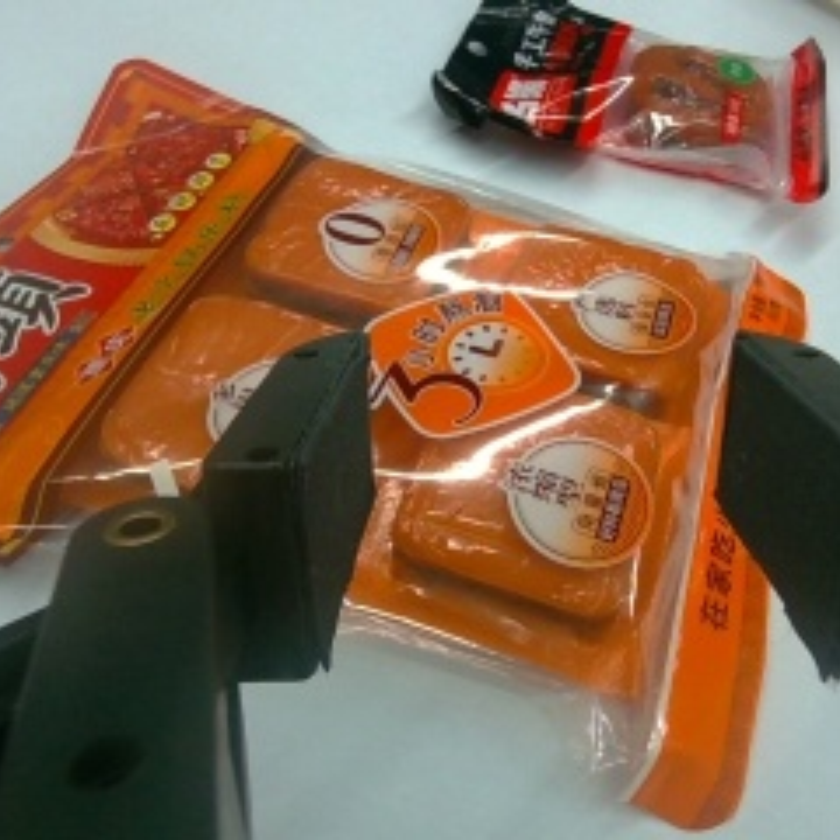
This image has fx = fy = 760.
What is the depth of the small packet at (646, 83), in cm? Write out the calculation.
True size ~ 15.2 cm
Edge pixels: (458, 39), (823, 125)
Size in pixels = sqrt((823 - 458)**2 + (125 - 39)**2) = 375 px
Distance = focal length * true size / size in pixels = 760 * 15.2 / 375 = 30.8 cm
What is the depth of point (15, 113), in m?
0.279
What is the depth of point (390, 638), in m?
0.179
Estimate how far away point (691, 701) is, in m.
0.172
